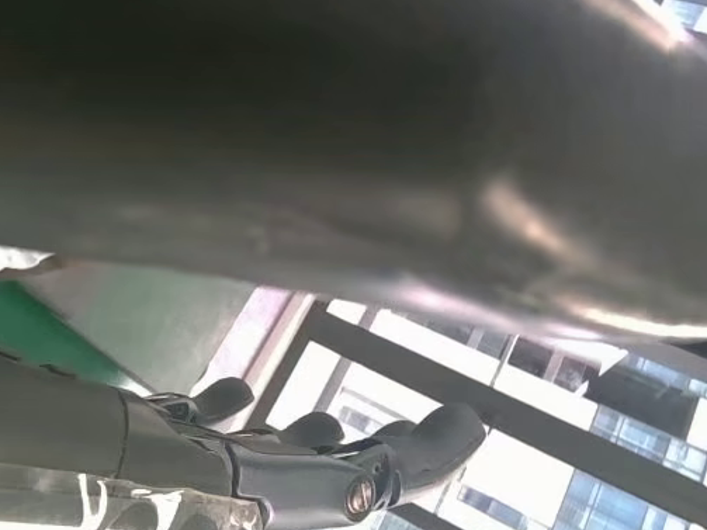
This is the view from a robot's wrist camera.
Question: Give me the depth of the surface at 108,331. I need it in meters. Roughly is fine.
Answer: I'd say 0.53 meters.

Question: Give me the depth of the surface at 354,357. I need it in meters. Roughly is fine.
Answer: I'd say 3.09 meters.

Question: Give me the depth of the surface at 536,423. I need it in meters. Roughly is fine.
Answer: I'd say 2.82 meters.

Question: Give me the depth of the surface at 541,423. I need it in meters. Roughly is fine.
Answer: I'd say 2.81 meters.

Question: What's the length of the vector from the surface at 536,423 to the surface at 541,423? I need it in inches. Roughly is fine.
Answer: About 1 inch.

